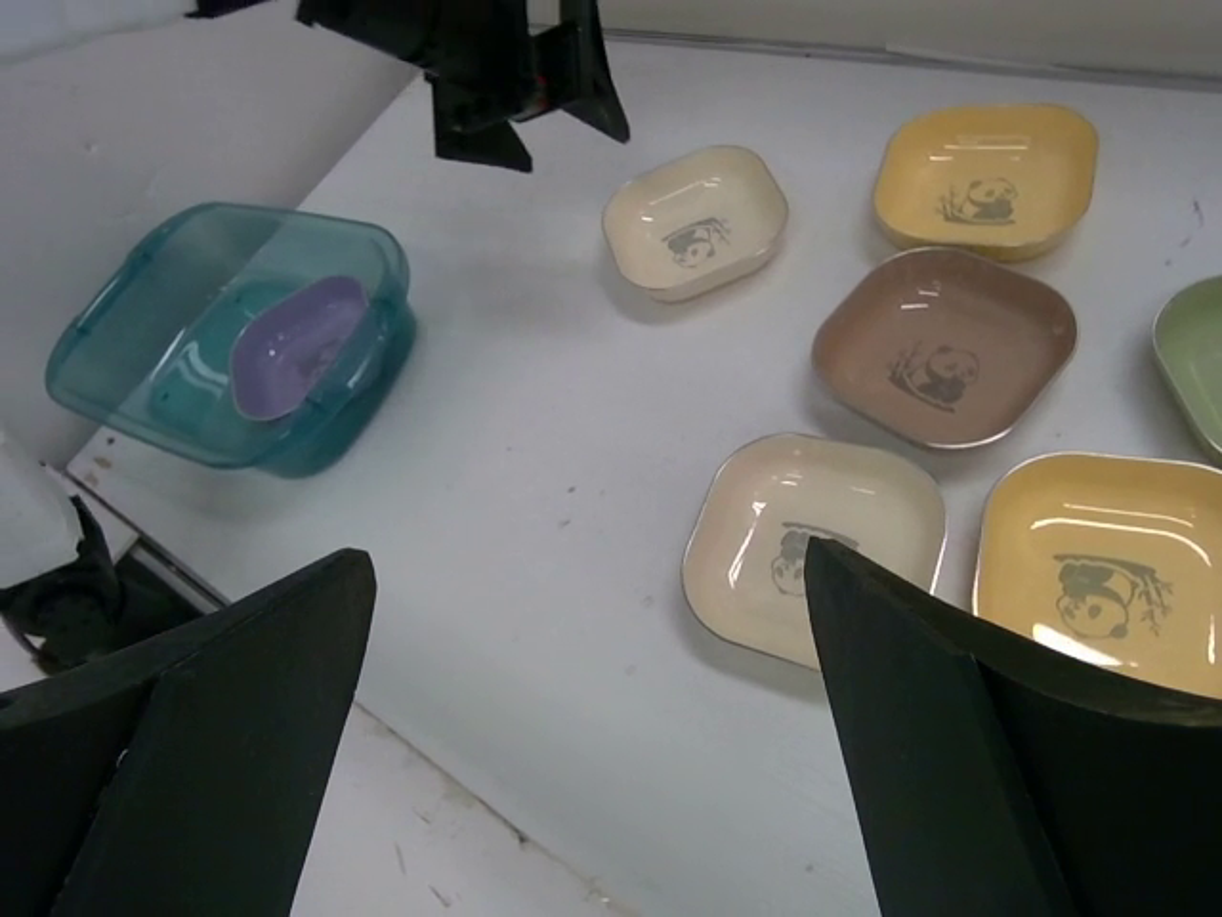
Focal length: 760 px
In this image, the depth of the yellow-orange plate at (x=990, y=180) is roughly 57.1cm.
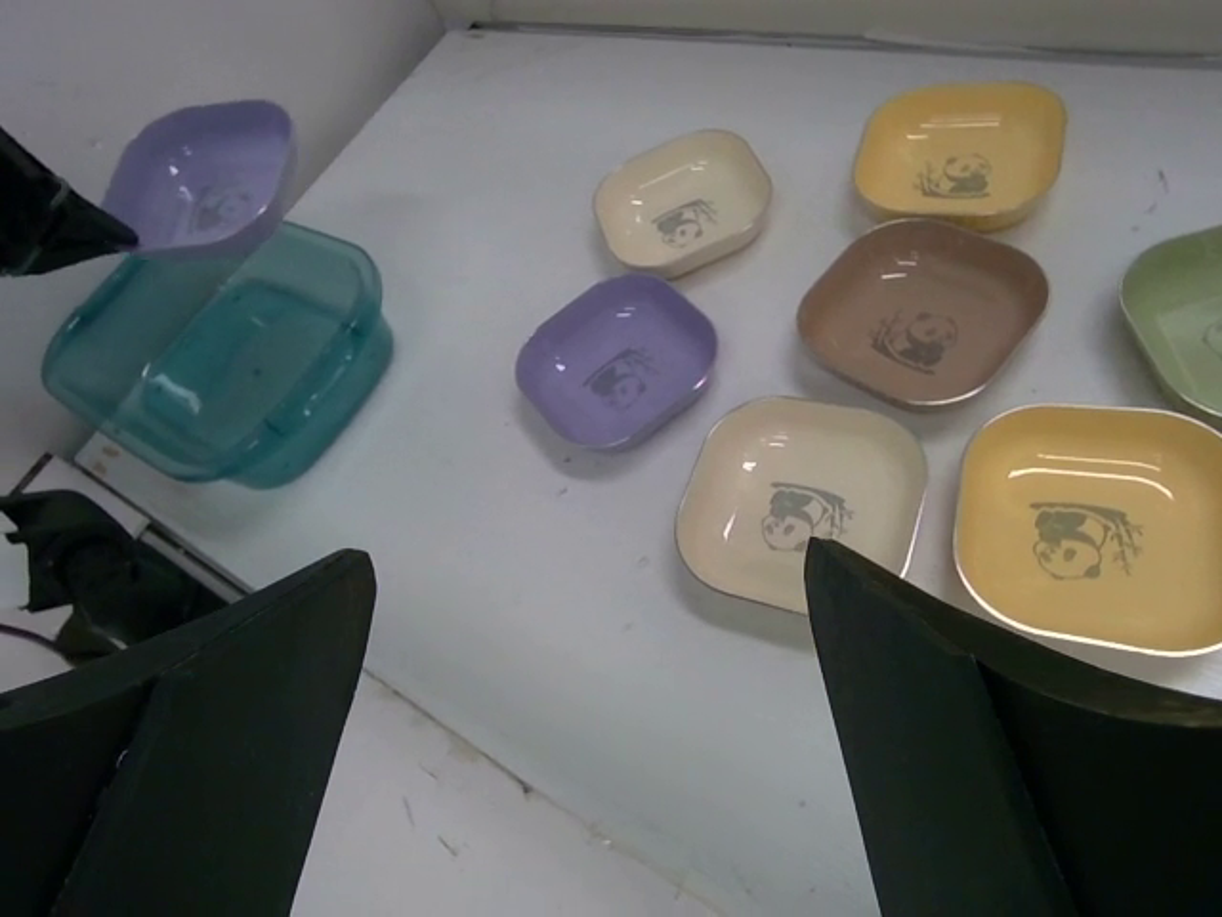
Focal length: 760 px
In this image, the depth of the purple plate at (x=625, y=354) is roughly 60.6cm.
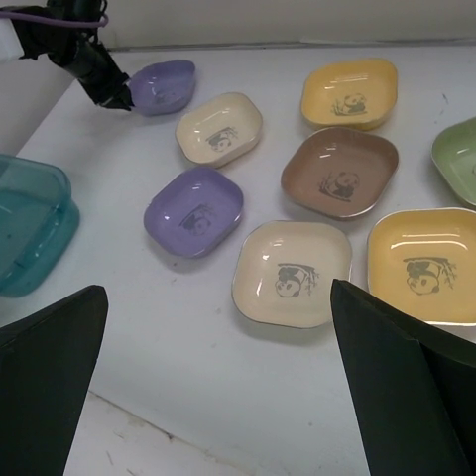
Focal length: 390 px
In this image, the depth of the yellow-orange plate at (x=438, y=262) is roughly 46.2cm.
